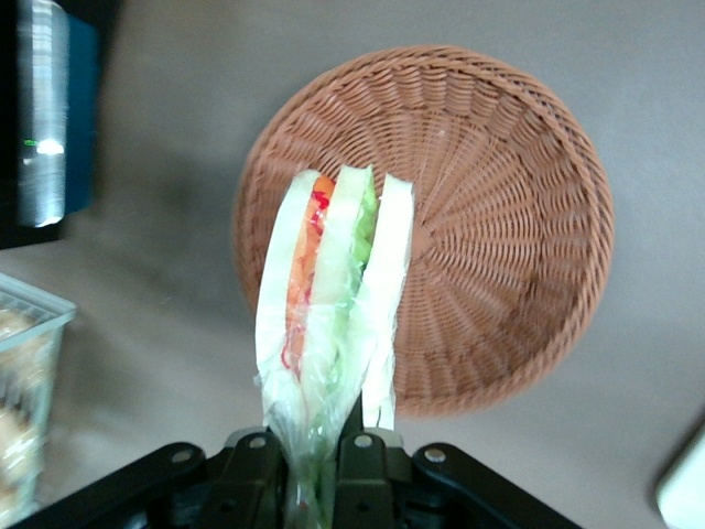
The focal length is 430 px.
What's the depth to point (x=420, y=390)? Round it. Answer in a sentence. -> That's 0.38 m.
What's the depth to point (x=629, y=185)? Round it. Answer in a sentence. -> That's 0.35 m.
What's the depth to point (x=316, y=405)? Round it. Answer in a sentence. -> That's 0.12 m.
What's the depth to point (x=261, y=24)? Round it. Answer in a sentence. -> That's 0.37 m.
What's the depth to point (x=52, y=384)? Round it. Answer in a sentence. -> That's 0.49 m.
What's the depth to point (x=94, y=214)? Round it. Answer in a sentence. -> That's 0.44 m.
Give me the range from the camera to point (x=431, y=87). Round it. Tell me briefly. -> Around 0.32 m.
